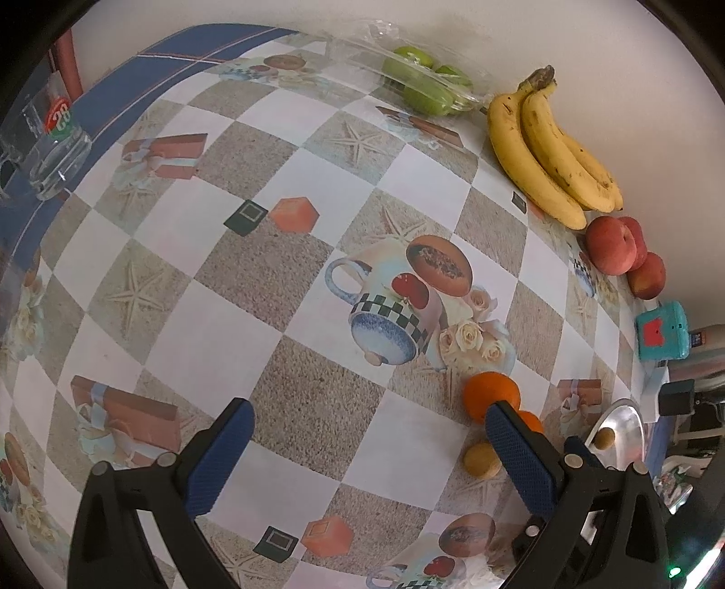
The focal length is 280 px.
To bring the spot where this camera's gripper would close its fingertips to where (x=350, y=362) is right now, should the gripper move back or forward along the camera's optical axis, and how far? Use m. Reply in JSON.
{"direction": "forward", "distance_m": 0.024}

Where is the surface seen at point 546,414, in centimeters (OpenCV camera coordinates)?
(14.6, 7.8, 18.3)

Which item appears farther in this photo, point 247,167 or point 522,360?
point 522,360

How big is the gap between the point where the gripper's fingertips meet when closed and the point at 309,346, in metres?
0.042

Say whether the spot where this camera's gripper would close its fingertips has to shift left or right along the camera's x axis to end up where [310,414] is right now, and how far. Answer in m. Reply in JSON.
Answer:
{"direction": "left", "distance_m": 0.030}

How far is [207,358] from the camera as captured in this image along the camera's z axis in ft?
0.437

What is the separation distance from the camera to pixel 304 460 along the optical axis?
135mm

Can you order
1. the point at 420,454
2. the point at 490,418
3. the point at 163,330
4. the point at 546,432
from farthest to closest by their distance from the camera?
the point at 546,432, the point at 420,454, the point at 163,330, the point at 490,418

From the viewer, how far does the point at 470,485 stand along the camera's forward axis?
0.155 m

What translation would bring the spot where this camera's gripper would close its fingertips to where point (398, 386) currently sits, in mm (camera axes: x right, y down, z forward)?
(18, 5, 28)

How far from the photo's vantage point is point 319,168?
0.175 meters

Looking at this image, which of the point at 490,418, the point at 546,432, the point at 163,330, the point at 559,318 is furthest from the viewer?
the point at 559,318

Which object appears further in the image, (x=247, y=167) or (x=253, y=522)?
(x=247, y=167)

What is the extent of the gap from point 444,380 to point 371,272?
0.265ft

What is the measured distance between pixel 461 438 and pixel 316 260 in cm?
14.4

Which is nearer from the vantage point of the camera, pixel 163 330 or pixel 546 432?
pixel 163 330

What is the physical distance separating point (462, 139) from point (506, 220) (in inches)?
4.08

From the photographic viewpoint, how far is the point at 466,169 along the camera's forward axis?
0.215m

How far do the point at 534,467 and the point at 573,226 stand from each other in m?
0.277

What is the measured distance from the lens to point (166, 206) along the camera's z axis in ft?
0.464

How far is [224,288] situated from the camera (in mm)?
144

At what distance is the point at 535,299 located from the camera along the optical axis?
0.659 feet

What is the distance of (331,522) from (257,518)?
0.043 m

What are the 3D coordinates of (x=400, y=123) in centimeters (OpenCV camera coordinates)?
(3.0, -17.8, 20.8)

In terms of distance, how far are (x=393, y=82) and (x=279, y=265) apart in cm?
25.8

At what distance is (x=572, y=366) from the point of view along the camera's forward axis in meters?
0.201

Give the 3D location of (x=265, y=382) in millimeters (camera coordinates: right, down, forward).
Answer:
(-54, 34, 139)
